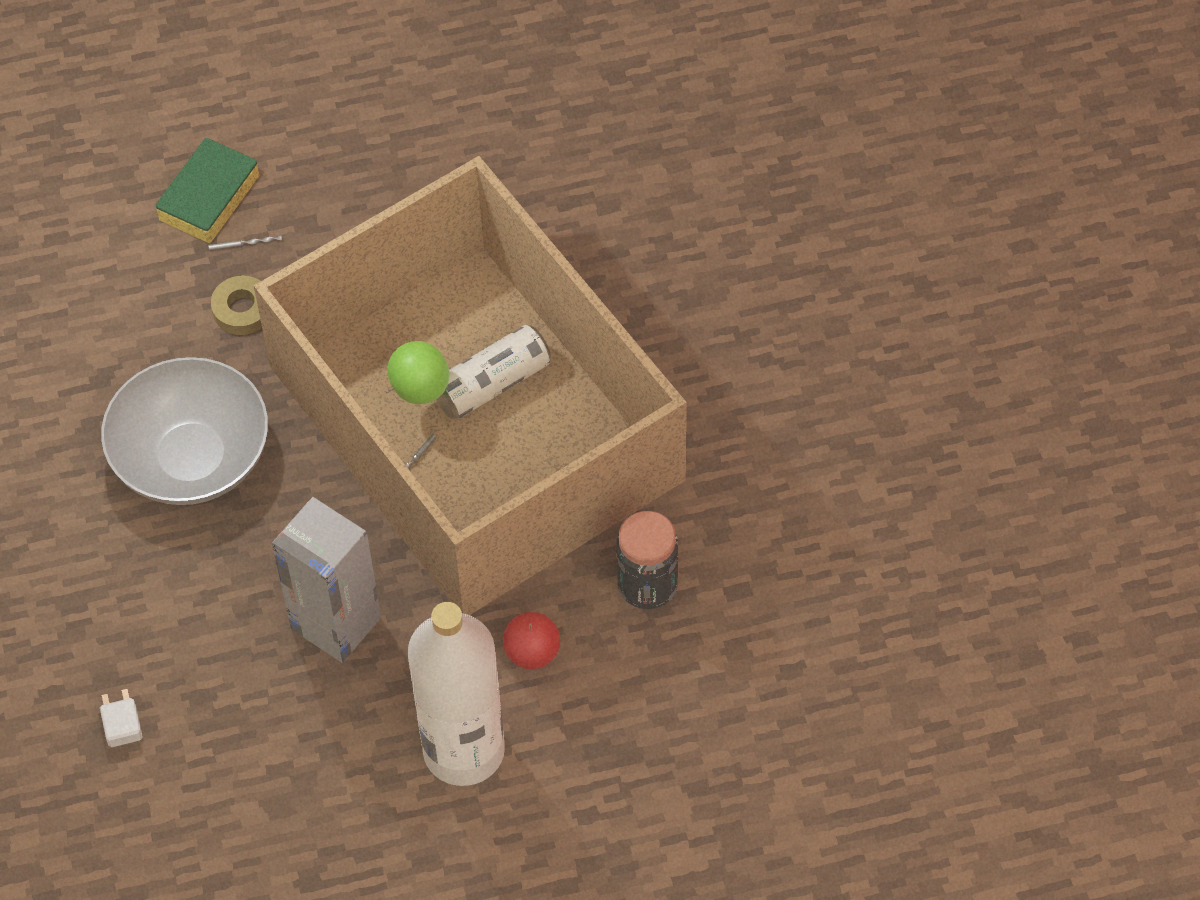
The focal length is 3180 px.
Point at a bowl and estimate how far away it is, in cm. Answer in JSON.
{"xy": [185, 430], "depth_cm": 360.4}
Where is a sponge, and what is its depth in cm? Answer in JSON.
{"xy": [207, 190], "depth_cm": 373.7}
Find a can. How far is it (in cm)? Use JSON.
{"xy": [494, 371], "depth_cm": 358.0}
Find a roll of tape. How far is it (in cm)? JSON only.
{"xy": [227, 297], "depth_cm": 367.6}
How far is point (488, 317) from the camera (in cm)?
367.5
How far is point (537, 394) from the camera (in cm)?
362.1
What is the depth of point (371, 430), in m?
3.407
